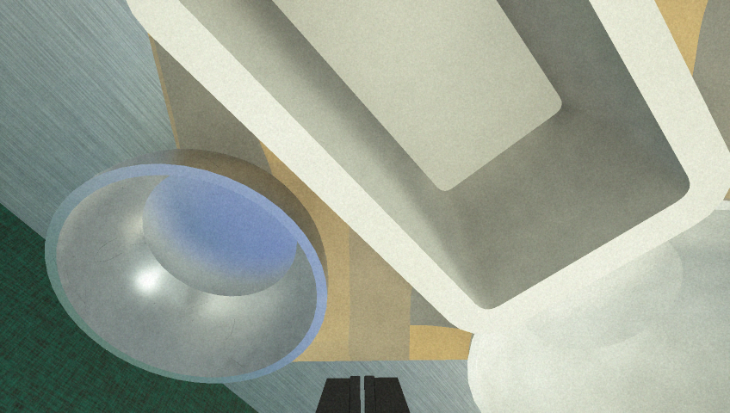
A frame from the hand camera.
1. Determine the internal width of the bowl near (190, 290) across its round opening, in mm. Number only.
80
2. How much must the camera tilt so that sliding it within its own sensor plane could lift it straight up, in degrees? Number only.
61
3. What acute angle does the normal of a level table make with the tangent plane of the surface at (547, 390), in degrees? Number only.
39
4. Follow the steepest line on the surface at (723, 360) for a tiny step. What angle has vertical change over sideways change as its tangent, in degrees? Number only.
53
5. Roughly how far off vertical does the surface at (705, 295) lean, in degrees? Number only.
55
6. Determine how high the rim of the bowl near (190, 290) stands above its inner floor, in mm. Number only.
31
